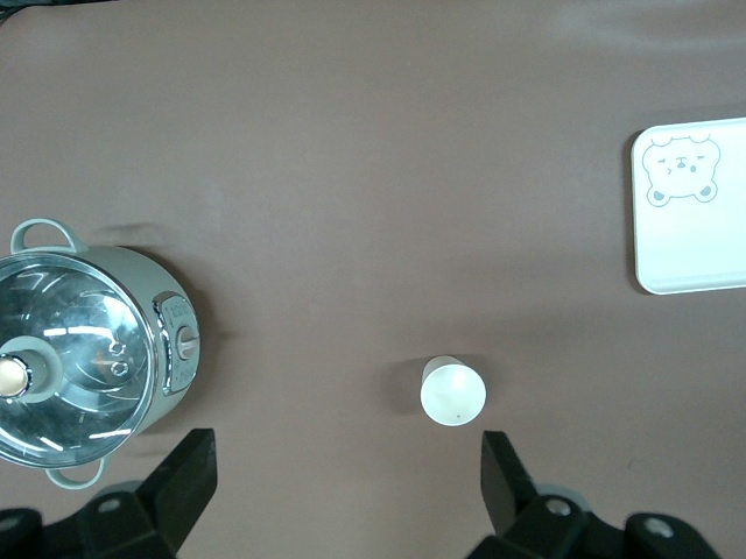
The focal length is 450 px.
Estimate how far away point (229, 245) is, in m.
0.611
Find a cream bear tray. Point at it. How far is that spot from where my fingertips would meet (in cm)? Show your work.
Where the fingertips would meet: pixel (348, 455), depth: about 16.4 cm
Cream bear tray: pixel (688, 165), depth: about 59.2 cm
Forward = object depth - fingertip depth = 59.2 - 16.4 = 42.8 cm
Right of the fingertips: about 42.2 cm
Down from the fingertips: about -21.9 cm
Distance = sqrt(forward^2 + right^2 + down^2) = sqrt(42.8^2 + 42.2^2 + (-21.9)^2) = 64.0 cm
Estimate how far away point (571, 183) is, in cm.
59.9
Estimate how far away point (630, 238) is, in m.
0.605
